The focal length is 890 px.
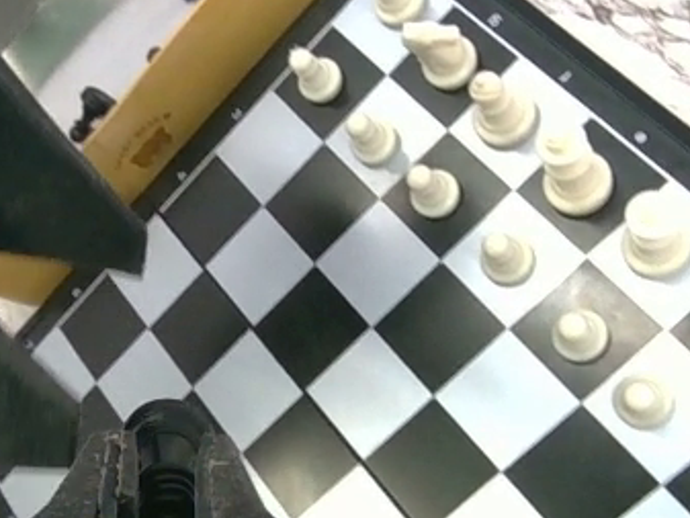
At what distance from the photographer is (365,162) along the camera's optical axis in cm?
31.6

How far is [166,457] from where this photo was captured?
5.09 inches

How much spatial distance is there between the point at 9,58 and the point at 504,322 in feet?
0.88

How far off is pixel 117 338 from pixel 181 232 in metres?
0.05

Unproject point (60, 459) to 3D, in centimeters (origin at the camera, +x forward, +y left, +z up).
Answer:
(13.7, 4.6, -3.2)

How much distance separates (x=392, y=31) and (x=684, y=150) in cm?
10.5

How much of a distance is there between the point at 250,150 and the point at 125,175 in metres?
0.05

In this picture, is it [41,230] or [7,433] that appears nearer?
[7,433]

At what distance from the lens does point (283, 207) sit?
12.83 inches

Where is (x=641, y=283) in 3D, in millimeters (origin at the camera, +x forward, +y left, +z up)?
(278, -85, -8)

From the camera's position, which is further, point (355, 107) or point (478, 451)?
point (355, 107)

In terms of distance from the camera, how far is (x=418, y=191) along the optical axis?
0.961 ft

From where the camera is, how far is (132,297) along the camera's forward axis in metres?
0.34

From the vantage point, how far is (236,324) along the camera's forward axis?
1.058ft

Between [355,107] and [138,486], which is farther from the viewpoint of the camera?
[355,107]

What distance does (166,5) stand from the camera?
38.5 cm

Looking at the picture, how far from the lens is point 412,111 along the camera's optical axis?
12.45 inches
